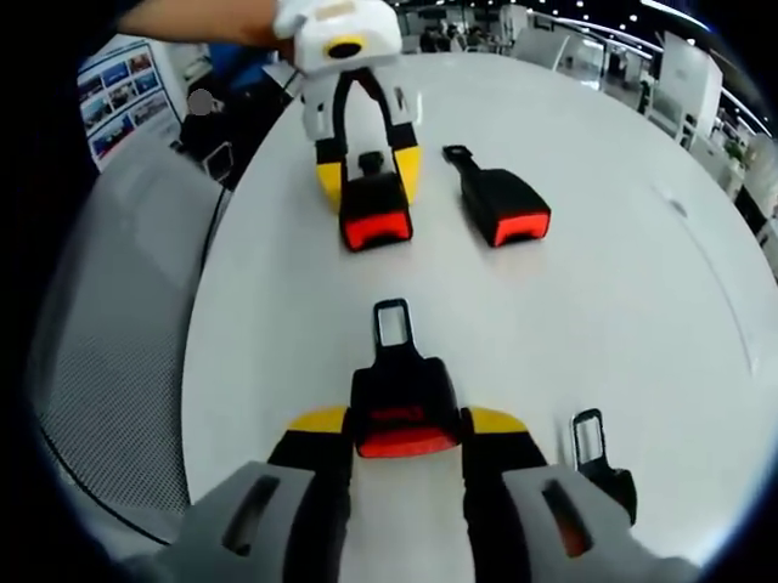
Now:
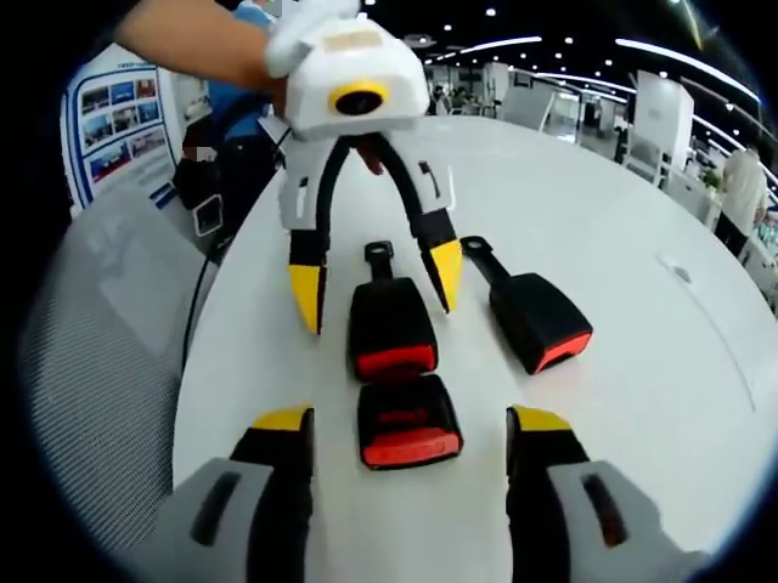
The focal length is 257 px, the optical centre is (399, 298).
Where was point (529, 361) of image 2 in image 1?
[489, 234]
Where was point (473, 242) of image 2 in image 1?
[456, 149]
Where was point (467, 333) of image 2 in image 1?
[439, 216]
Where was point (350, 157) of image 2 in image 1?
[353, 86]
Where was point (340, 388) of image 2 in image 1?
[335, 259]
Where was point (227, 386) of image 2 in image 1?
[239, 276]
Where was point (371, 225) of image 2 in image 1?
[367, 142]
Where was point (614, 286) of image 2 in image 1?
[595, 196]
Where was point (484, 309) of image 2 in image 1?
[457, 198]
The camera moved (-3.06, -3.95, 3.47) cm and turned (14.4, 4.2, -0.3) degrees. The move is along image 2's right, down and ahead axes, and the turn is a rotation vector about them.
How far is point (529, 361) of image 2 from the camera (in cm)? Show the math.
In image 1: (489, 234)
Lens distortion: too large to triangulate
Depth by eye ~ 14.2 cm
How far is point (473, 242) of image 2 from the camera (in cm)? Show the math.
In image 1: (456, 149)
Lens distortion: too large to triangulate
Depth by eye ~ 24.6 cm
